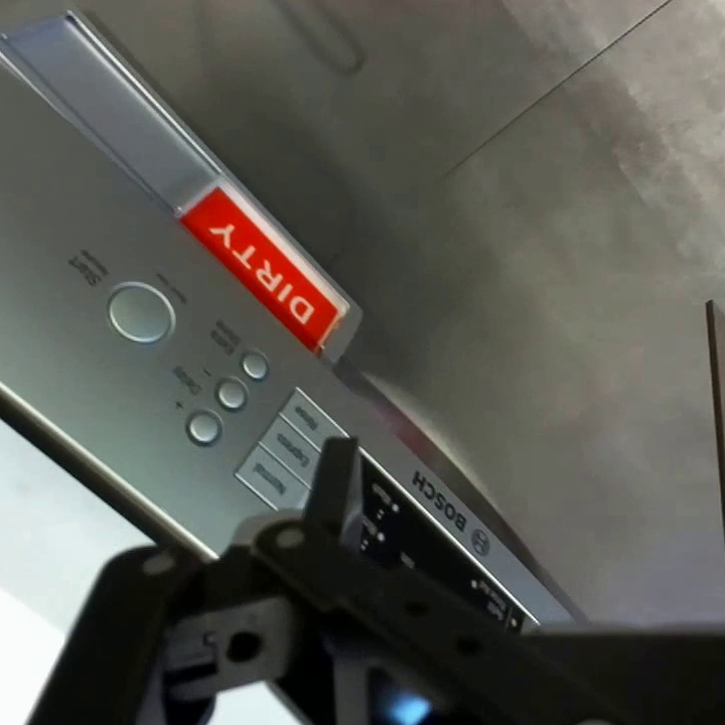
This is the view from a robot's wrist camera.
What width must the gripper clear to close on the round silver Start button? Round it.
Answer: 0.02 m
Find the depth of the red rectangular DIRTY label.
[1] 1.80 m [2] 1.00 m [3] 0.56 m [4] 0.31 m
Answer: 4
